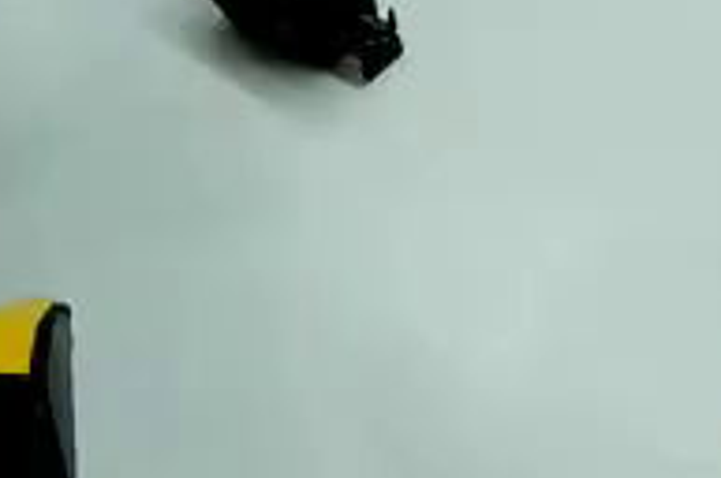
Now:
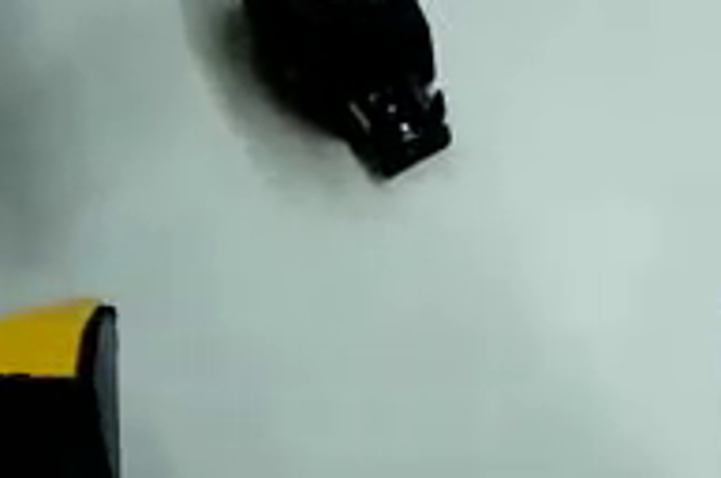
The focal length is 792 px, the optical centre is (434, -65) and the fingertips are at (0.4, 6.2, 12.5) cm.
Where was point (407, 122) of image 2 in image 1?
[372, 39]
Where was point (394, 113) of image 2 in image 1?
[362, 38]
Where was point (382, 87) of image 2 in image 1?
[348, 28]
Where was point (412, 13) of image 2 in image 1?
out of view
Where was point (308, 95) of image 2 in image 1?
[297, 40]
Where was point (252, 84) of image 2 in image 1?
[241, 60]
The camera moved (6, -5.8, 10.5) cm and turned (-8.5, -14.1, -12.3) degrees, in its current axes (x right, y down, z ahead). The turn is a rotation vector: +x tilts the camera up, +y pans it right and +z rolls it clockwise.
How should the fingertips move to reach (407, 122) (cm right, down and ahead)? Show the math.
Match in image 1: (372, 39)
Lens distortion: small
Corrected for the turn = (372, 39) rotated by (8.5, 14.1, 12.3) degrees = (559, -73)
Disparity in y = -73 − 122 = -195 px
Pixels from centre = -73 − (-65) = -8 px
Depth = (focal length × move down − pixels from centre × move ahead) ÷ disparity = (792 × (-5.8) − (-8) × 10.5) ÷ (-195) = (-4593.6 − (-84)) ÷ (-195) = -4509.6 ÷ (-195) = 23.1 cm
Right of the camera = (x − centre x) × depth ÷ focal length = (407 − 434) × 23.1 ÷ 792 = -0.8 cm
Down from the camera = (y − centre y) × depth ÷ focal length = (122 − (-65)) × 23.1 ÷ 792 = 5.5 cm
Offset = (right, down, depth) − fingertips = (-0.8, 5.5, 23.1) − (0.4, 6.2, 12.5) = (-1.2, -0.7, 10.6) cm
Between the fingers? no
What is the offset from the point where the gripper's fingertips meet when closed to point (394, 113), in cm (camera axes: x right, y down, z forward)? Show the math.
Match in image 1: (362, 38)
Lens distortion: small
Corrected for the turn = (362, 38) rotated by (8.5, 14.1, 12.3) degrees = (549, -76)
Disparity in y = -76 − 113 = -189 px
Pixels from centre = -76 − (-65) = -11 px
Depth = (focal length × move down − pixels from centre × move ahead) ÷ disparity = (792 × (-5.8) − (-11) × 10.5) ÷ (-189) = (-4593.6 − (-115.5)) ÷ (-189) = -4478.1 ÷ (-189) = 23.7 cm
Right of the camera ≈ -1.2 cm
Down from the camera ≈ 5.5 cm
Offset = (right, down, depth) − fingertips = (-1.2, 5.5, 23.7) − (0.4, 6.2, 12.5) = (-1.6, -0.7, 11.2) cm
Between the fingers? no
